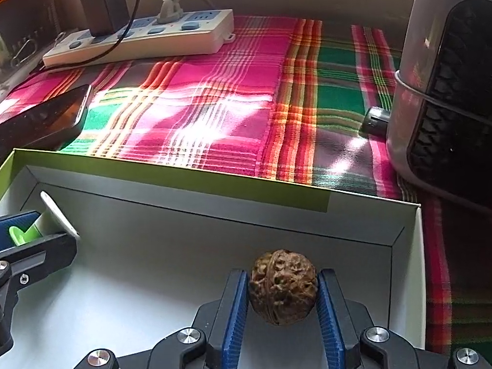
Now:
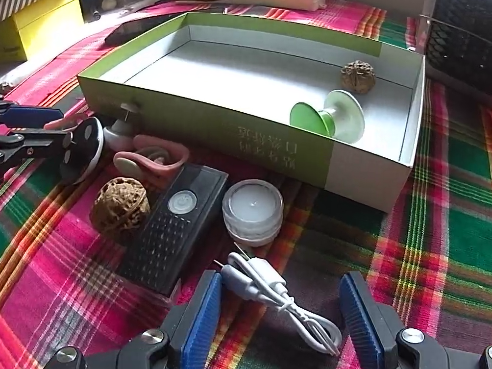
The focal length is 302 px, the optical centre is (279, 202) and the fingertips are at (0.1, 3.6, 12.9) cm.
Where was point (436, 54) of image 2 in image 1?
[430, 159]
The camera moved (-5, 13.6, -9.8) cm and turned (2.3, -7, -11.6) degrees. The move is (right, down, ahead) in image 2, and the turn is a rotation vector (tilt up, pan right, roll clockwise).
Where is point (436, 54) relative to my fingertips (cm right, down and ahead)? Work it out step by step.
In image 1: (430, 159)
Lens distortion: too large to triangulate
Estimated depth ≈ 22.6 cm
Right of the camera ≈ 14.4 cm
Down from the camera ≈ -13.6 cm
From the fingertips = (right, down, depth) − fingertips = (14.4, -13.6, 22.6) − (0.1, 3.6, 12.9) = (14.3, -17.2, 9.7) cm
If I closed now, would that point be between the fingertips? no
